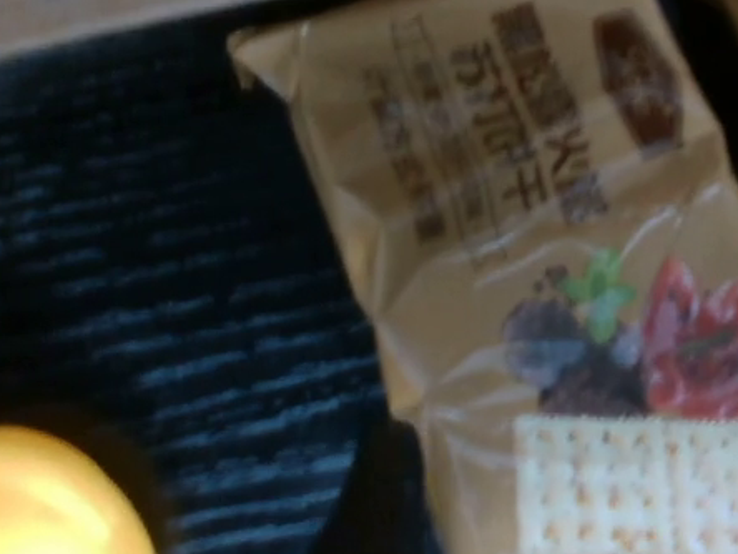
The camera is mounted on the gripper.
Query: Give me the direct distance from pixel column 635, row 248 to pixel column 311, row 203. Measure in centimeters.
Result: It comes to 4.7 cm.
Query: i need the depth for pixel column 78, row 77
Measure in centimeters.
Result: Maybe 14.5 cm.
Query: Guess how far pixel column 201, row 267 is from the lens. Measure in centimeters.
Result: 14.7 cm, roughly.
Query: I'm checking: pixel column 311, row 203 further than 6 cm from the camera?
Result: yep
